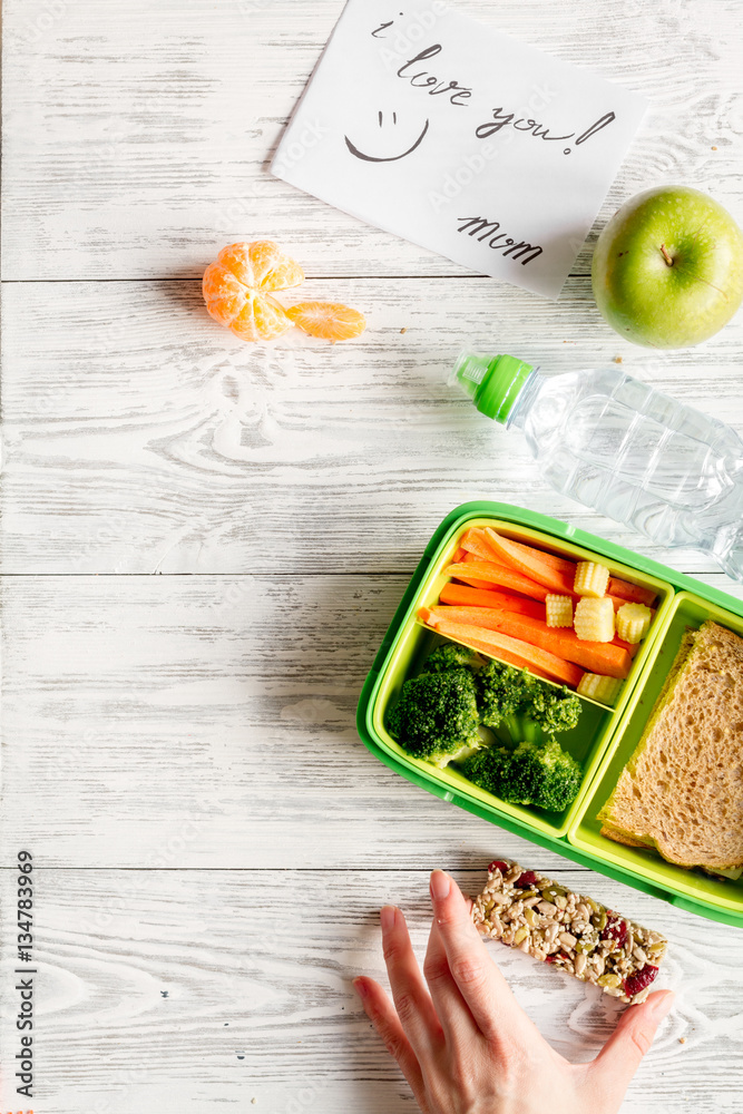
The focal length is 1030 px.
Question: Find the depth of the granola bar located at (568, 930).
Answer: 20.9 in

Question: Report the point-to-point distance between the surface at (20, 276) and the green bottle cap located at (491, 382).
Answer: 10.2 in

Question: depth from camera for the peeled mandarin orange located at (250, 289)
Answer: 20.2 in

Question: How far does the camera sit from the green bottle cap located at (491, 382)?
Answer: 19.4 in

